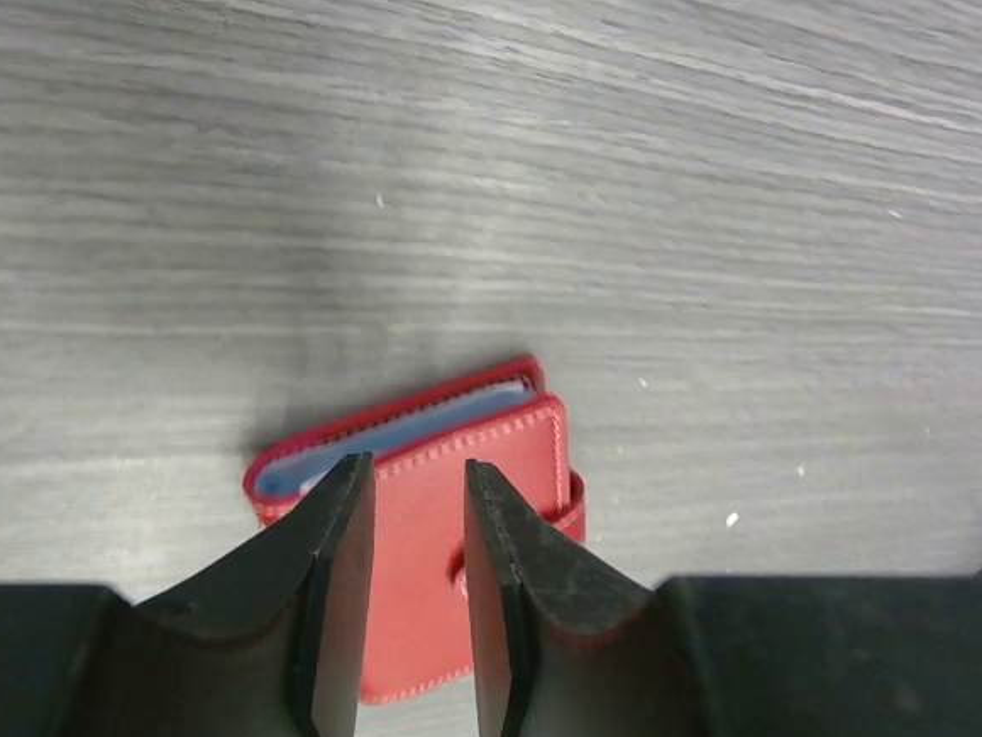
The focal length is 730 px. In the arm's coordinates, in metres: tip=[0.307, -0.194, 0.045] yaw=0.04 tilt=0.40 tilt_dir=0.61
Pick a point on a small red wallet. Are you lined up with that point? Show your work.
Small red wallet: at (515, 437)
Going straight down, the gripper lands at: (371, 386)
Offset right in the picture ≈ 0.031 m
Offset up in the picture ≈ -0.012 m
Picture right, in the arm's axes = (cos(yaw), sin(yaw)) = (cos(0.04), sin(0.04)) = (0.999, 0.040)
Picture up, in the arm's axes = (-sin(yaw), cos(yaw)) = (-0.040, 0.999)
Move = offset right * picture right + offset up * picture up = 0.031 * (0.999, 0.040) + (-0.012) * (-0.040, 0.999) = (0.031, -0.011) m
Goal = tip + move = (0.307, -0.194) + (0.031, -0.011) = (0.338, -0.205) m
Length of the move = sqrt(0.031^2 + (-0.011)^2) = 0.033 m
Lined up (within 0.02 m)? 0.033 >= 0.02, so no
